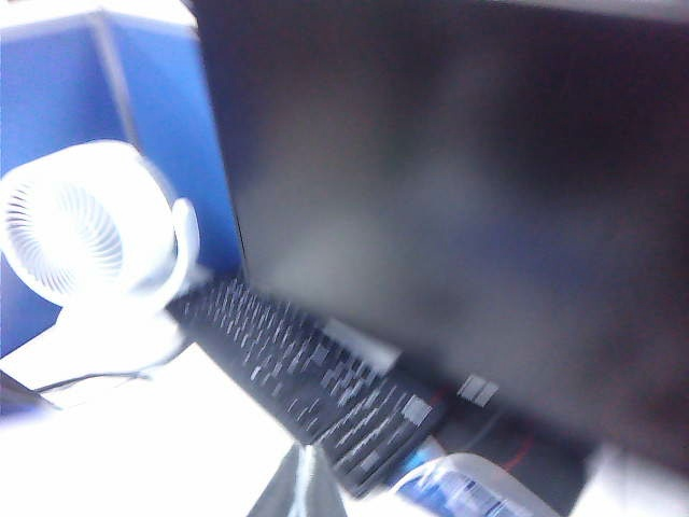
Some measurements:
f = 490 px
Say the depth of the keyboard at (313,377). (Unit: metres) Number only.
0.641
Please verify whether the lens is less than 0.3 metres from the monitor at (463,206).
No
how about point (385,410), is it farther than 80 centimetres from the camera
No
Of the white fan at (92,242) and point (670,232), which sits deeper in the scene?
white fan at (92,242)
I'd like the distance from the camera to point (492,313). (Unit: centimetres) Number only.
42.6
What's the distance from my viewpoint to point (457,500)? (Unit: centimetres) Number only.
53.9
